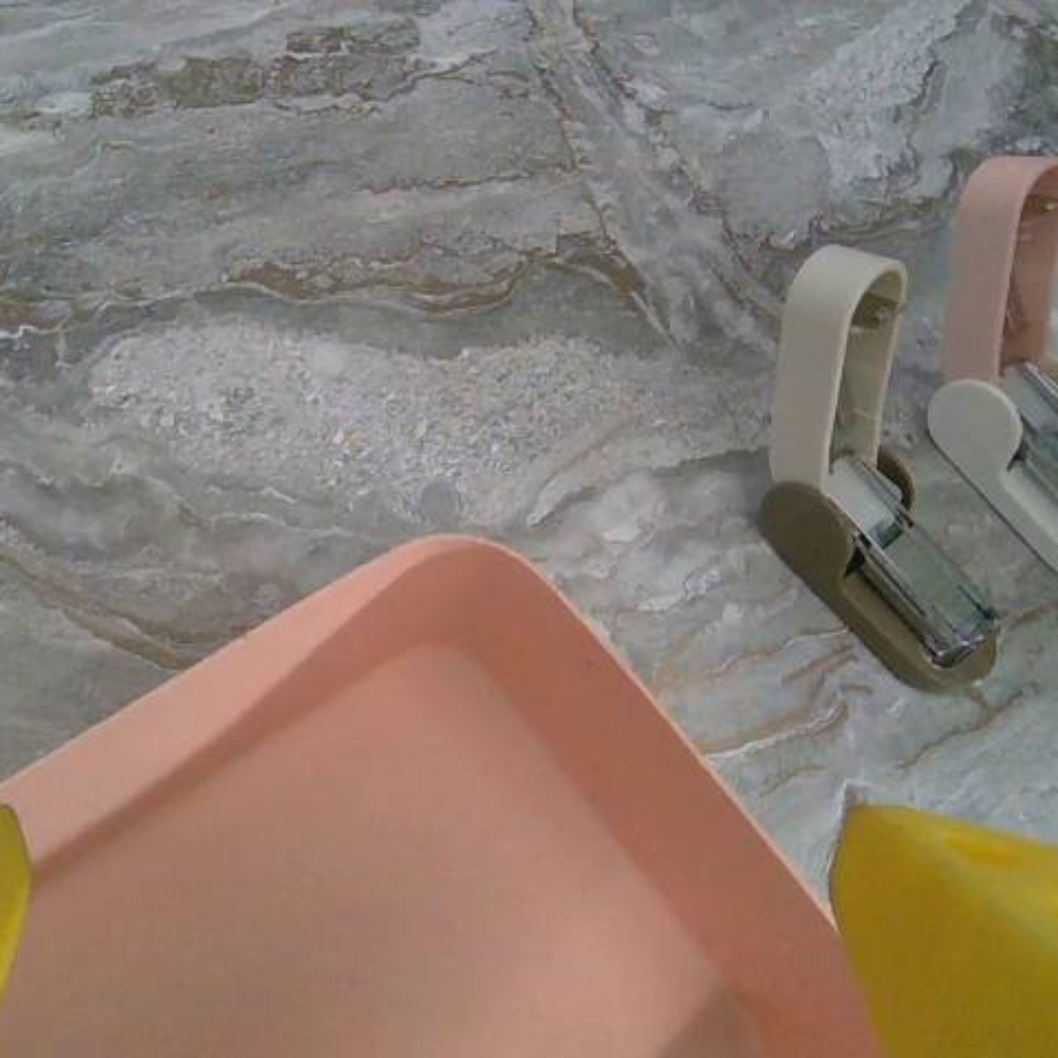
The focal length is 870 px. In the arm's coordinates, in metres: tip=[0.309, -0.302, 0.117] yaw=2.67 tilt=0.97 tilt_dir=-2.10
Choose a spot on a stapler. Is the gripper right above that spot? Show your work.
Stapler: at (1017, 331)
Going straight down, the gripper lands at: (386, 937)
Gap right in the image ≈ 0.165 m
Gap up in the image ≈ 0.146 m
Image right, in the arm's axes = (cos(yaw), sin(yaw)) = (cos(2.67), sin(2.67)) = (-0.891, 0.454)
Image up, in the arm's axes = (-sin(yaw), cos(yaw)) = (-0.454, -0.891)
Move = gap right * image right + gap up * image up = 0.165 * (-0.891, 0.454) + 0.146 * (-0.454, -0.891) = (-0.213, -0.055) m
Goal = tip + move = (0.309, -0.302) + (-0.213, -0.055) = (0.096, -0.357) m
Length of the move = sqrt((-0.213)^2 + (-0.055)^2) = 0.220 m
Lined up (within 0.02 m)? 0.220 >= 0.02, so no
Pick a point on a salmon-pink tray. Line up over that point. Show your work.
Salmon-pink tray: at (585, 708)
Going straight down, the gripper lands at: (386, 937)
Gap right in the image ≈ 0.039 m
Gap up in the image ≈ 0.041 m
Image right, in the arm's axes = (cos(yaw), sin(yaw)) = (cos(2.67), sin(2.67)) = (-0.891, 0.454)
Image up, in the arm's axes = (-sin(yaw), cos(yaw)) = (-0.454, -0.891)
Move = gap right * image right + gap up * image up = 0.039 * (-0.891, 0.454) + 0.041 * (-0.454, -0.891) = (-0.053, -0.019) m
Goal = tip + move = (0.309, -0.302) + (-0.053, -0.019) = (0.256, -0.321) m
Length of the move = sqrt((-0.053)^2 + (-0.019)^2) = 0.056 m
Lined up already (within 0.02 m)? 0.056 >= 0.02, so no
